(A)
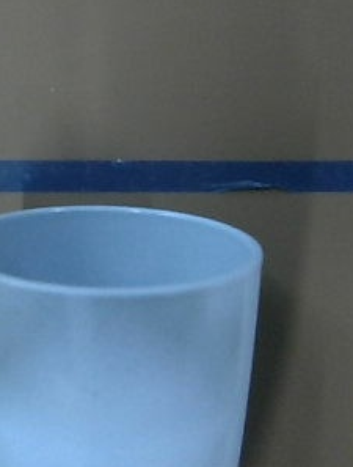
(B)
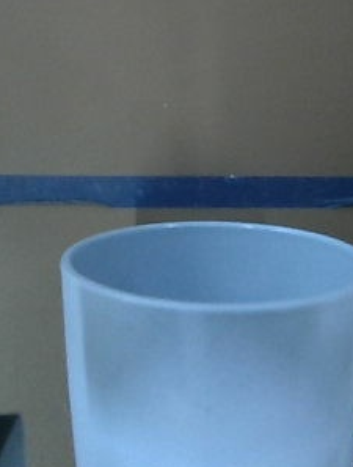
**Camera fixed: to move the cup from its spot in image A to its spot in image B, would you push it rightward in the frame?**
Yes.

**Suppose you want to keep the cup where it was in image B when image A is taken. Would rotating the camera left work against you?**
No.

